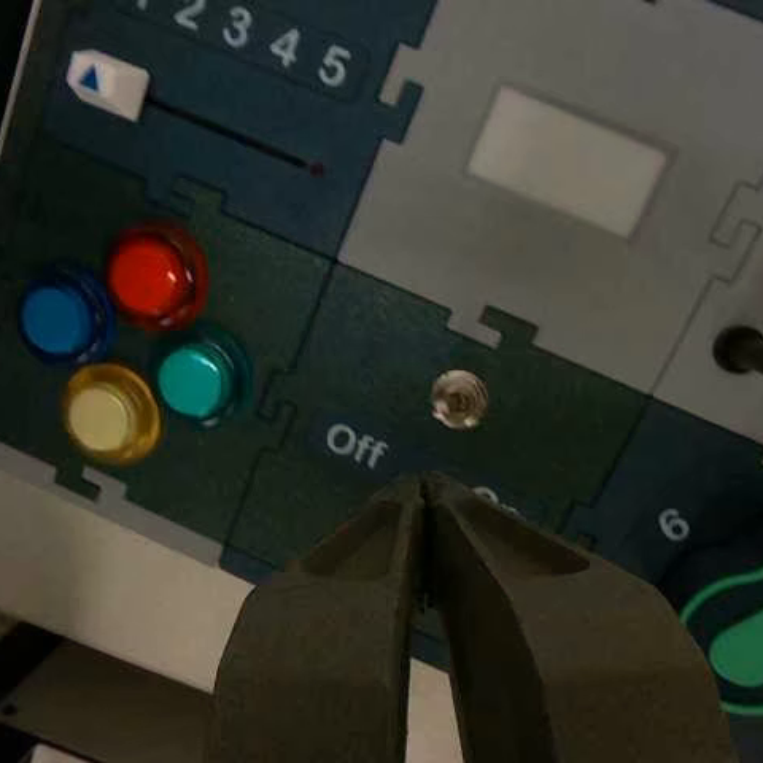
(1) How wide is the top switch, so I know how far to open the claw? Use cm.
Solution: 1.7 cm
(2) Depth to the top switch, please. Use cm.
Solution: 20.8 cm
